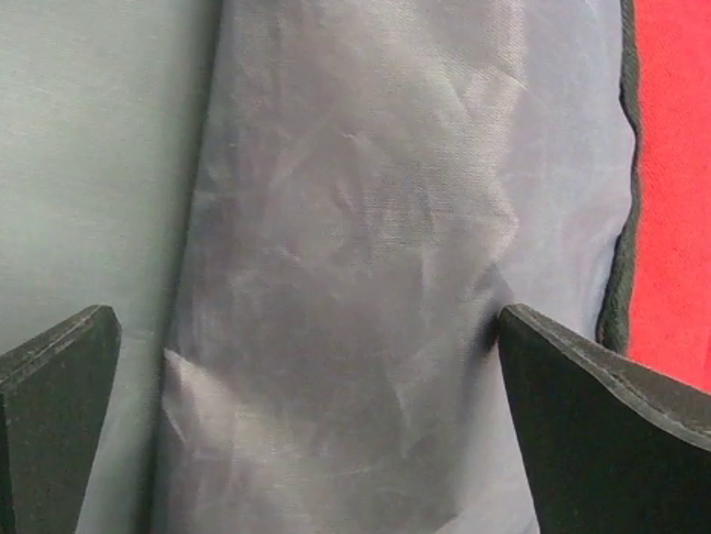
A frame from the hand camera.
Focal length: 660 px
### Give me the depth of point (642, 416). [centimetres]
8.8 cm.

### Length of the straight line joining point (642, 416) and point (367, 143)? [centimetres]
roughly 7.7 cm

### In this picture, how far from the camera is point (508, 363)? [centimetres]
Somewhere near 14.6 cm.

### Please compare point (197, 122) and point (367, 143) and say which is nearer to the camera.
Going with point (367, 143).

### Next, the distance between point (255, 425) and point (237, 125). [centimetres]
Approximately 6.6 cm.

